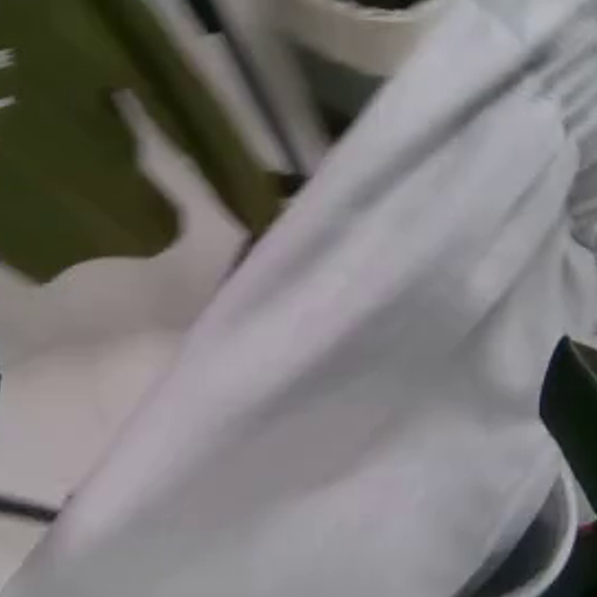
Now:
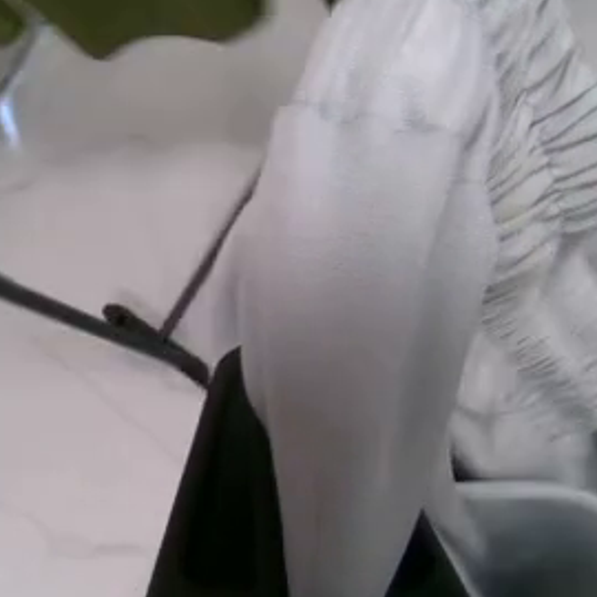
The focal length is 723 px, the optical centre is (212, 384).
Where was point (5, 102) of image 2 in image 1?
out of view
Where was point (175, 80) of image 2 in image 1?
[107, 283]
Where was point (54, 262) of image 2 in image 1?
[12, 461]
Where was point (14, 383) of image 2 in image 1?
out of view
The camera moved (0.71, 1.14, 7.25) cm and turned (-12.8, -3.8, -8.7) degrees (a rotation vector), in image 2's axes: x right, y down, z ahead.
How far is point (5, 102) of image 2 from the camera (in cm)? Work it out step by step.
Same point in image 1: out of view, so can't triangulate
Depth by eye ~ 157.4 cm
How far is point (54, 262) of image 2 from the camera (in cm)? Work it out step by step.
Same point in image 1: (12, 461)
Lens distortion: small
Corrected for the turn = (12, 461) rotated by (12.8, 3.8, 8.7) degrees = (65, 272)
Disparity in x = 65 - 54 = 11 px
Pixels from centre = 65 - 212 = -147 px
Depth = (focal length * move right - pixels from centre * move ahead) / disparity = (723 * 0.71 - (-147) * 7.25) / 11 = (513.33 - (-1065.75)) / 11 = 1579.08 / 11 = 143.6 cm
